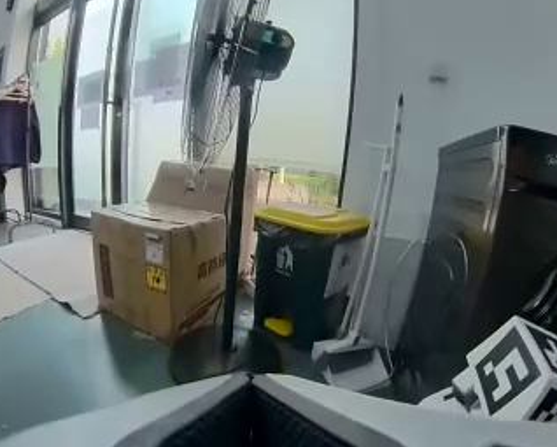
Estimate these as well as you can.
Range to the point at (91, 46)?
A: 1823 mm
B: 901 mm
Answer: A
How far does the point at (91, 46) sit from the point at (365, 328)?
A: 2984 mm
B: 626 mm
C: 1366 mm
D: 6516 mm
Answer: A
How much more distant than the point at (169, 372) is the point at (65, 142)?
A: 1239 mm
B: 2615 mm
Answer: A
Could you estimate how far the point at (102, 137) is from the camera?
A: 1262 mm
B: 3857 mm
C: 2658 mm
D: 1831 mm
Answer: D
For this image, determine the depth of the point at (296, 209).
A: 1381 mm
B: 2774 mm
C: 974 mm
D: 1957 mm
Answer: C
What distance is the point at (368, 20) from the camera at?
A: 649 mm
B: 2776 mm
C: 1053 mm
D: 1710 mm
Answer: C
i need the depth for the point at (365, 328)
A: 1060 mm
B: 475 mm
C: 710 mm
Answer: A
